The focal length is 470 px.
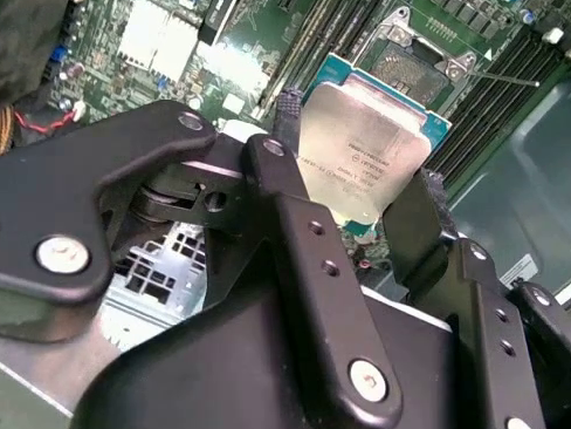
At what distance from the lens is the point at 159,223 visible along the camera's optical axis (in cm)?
10.2

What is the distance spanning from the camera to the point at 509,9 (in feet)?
0.922

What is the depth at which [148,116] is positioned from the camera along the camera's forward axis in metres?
0.099

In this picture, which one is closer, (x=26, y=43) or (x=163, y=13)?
(x=26, y=43)

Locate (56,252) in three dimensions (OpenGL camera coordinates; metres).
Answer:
(-0.030, -0.005, -0.064)

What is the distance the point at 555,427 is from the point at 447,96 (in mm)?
265

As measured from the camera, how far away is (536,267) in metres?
0.256

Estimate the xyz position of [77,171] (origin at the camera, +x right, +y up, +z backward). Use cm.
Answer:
(-3.4, 0.7, -7.8)

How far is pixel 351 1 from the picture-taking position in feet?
0.947

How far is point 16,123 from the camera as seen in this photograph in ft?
1.050

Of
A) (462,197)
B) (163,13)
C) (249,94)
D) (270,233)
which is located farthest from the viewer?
(462,197)

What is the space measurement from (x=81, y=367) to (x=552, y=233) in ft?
0.862

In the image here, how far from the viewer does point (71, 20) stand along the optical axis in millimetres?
313

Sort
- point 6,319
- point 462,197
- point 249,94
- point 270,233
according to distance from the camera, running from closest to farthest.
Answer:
point 6,319 → point 270,233 → point 249,94 → point 462,197

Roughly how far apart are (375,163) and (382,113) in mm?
17

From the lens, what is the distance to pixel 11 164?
0.073m

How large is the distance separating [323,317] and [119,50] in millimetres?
308

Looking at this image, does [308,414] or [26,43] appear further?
[26,43]

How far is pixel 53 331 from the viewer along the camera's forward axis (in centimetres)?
6.3

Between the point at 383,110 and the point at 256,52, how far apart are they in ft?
0.664

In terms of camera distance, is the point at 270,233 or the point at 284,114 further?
the point at 284,114

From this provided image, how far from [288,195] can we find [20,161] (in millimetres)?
47

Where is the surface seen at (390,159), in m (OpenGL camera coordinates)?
(0.033, 0.017, -0.144)
